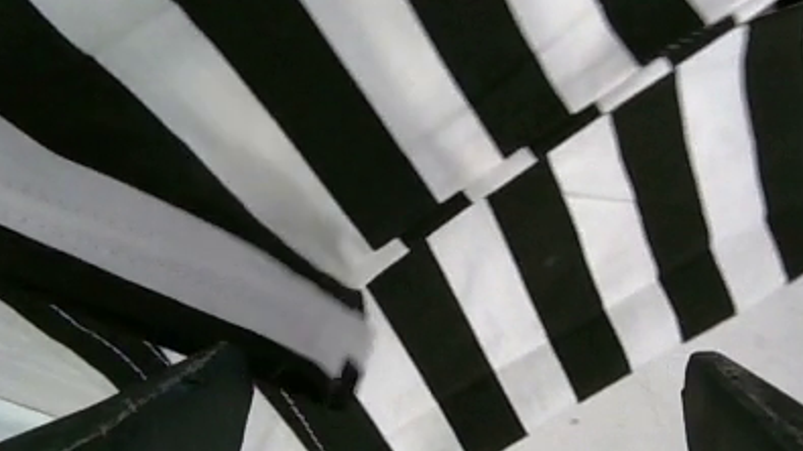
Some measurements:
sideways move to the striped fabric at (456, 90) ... Left by 0.1 inches.
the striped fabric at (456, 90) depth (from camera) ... 7.5 inches.
